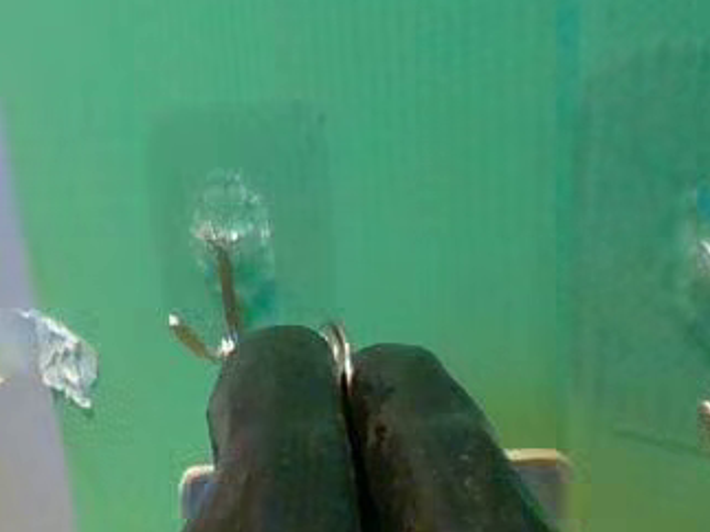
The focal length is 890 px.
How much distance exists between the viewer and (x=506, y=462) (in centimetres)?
7.5

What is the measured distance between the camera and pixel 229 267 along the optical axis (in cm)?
19.4

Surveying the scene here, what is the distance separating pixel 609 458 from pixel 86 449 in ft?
0.580

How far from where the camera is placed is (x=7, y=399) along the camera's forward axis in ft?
0.999

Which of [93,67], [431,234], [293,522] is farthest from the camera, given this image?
[93,67]

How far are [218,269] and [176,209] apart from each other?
0.018 metres

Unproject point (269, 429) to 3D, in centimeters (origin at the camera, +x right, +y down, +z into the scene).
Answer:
(-0.7, 1.4, 7.3)

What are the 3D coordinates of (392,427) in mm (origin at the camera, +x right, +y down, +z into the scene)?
(3, 14, 78)

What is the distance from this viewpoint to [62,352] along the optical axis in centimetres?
26.2

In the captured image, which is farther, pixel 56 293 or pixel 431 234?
pixel 56 293

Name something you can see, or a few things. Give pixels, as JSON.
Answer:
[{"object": "small metal key ring", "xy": [339, 341]}]

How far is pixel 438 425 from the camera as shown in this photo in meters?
0.077

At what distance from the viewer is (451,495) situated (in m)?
0.068

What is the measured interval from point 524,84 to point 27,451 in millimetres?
236

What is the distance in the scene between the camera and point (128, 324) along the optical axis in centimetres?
22.9

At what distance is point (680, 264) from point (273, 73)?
0.082 metres

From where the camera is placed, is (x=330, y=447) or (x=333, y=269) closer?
(x=330, y=447)

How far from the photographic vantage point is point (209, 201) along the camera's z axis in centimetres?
19.3
